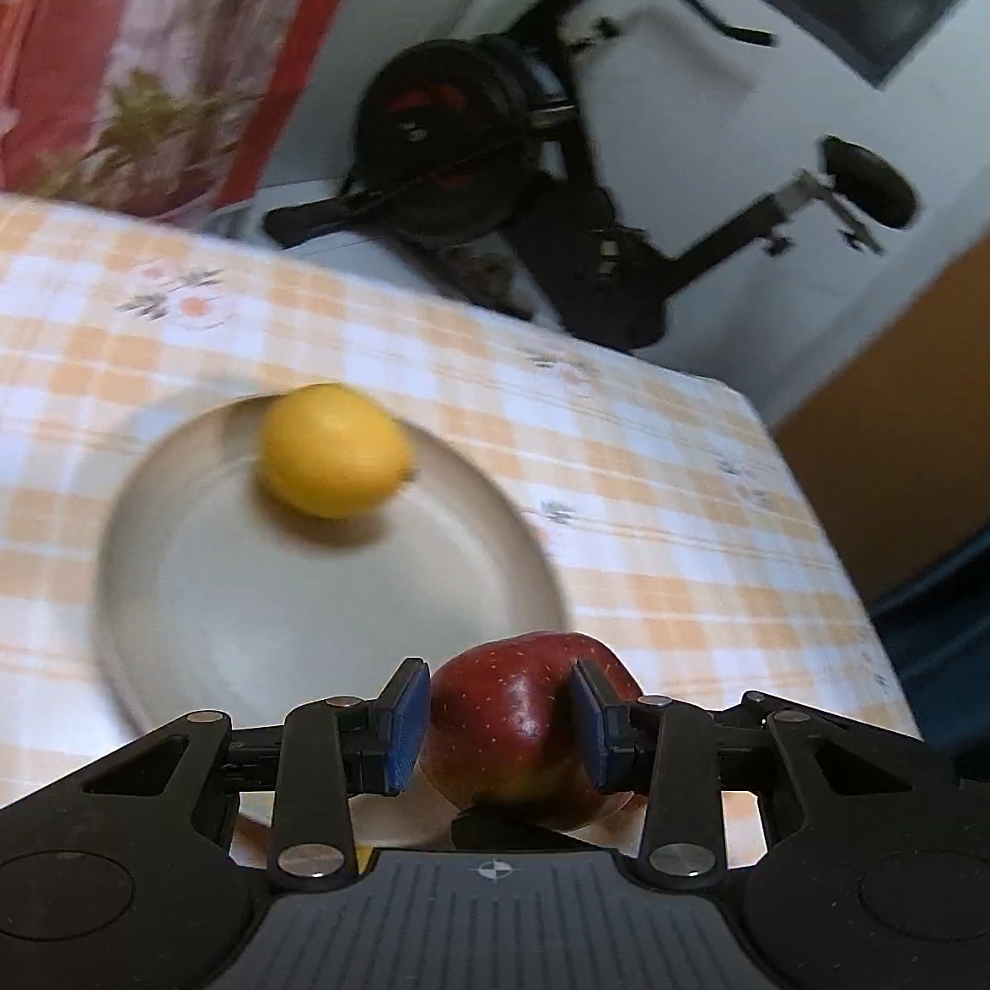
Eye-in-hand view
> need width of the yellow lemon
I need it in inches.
2.3 inches
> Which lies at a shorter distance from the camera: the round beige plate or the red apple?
the red apple
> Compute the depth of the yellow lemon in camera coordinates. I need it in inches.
9.2 inches
